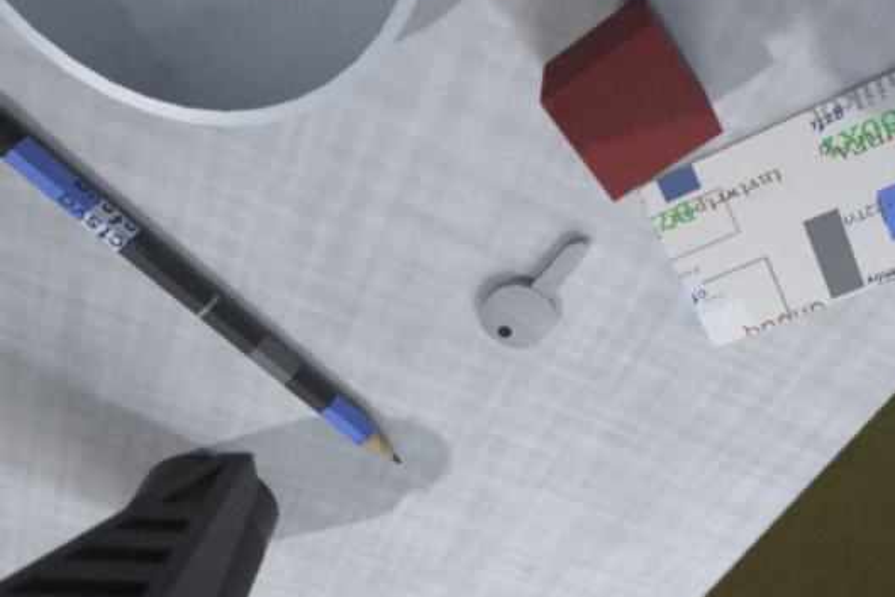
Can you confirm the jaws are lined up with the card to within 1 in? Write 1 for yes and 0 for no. 0
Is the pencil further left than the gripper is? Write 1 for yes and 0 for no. 1
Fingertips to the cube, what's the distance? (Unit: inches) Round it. 3
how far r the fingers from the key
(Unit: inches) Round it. 4
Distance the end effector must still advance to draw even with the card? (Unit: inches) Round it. 4
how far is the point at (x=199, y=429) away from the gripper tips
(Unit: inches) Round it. 7
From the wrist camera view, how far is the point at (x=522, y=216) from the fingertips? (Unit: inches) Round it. 4
